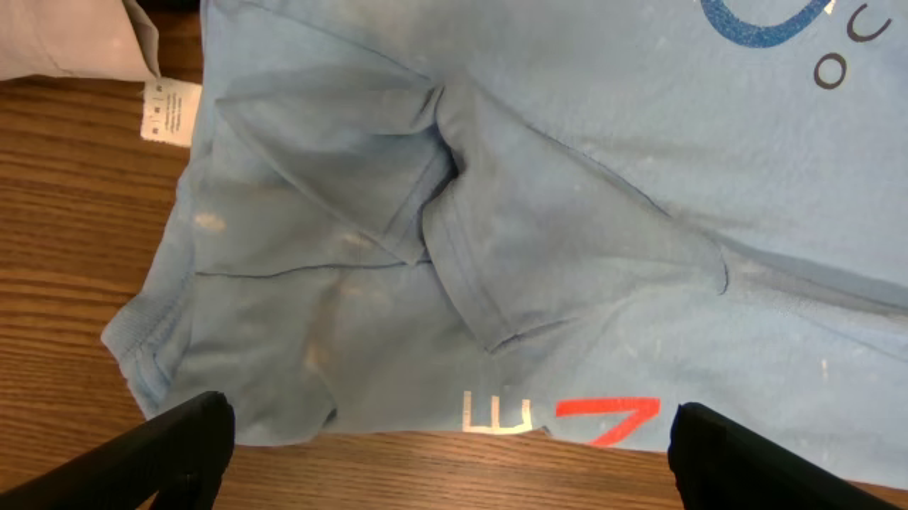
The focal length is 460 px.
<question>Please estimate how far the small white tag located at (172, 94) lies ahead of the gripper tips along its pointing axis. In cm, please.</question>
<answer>13.2</answer>
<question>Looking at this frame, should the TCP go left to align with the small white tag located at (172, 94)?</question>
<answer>yes</answer>
